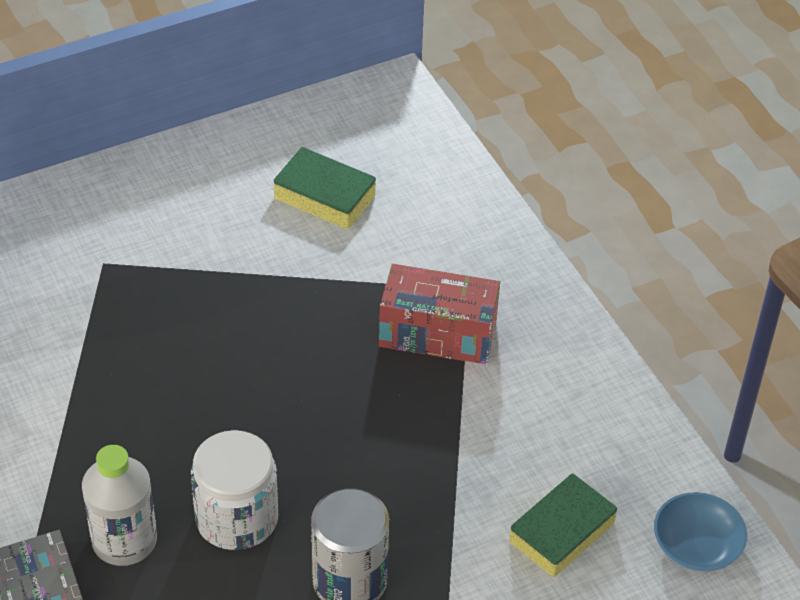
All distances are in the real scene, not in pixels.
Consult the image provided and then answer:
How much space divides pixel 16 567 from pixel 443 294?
1.754 feet

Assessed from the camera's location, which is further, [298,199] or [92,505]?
[298,199]

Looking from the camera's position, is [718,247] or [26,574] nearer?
[26,574]

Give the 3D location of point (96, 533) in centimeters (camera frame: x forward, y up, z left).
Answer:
(183.0, -22.9, 29.8)

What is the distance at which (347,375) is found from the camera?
6.649 feet

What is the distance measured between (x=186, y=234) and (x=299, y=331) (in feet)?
0.651

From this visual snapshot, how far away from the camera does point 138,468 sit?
5.926ft

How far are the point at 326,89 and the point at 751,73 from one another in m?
1.501

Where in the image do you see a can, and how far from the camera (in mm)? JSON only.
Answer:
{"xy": [350, 546], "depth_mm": 1749}

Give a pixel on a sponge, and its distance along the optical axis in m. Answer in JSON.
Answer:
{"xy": [562, 524], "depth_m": 1.871}

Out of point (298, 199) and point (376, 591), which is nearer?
point (376, 591)

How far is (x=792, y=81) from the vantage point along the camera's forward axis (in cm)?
359.2

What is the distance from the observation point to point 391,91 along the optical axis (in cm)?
232.9

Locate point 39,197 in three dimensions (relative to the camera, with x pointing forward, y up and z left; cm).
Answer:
(219.3, 12.0, 42.4)

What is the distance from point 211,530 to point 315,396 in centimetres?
22.0

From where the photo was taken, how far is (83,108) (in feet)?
7.176

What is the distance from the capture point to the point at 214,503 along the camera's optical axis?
181.5 cm

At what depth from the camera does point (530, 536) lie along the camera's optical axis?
73.24 inches

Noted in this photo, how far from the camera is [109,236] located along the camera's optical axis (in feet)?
7.068
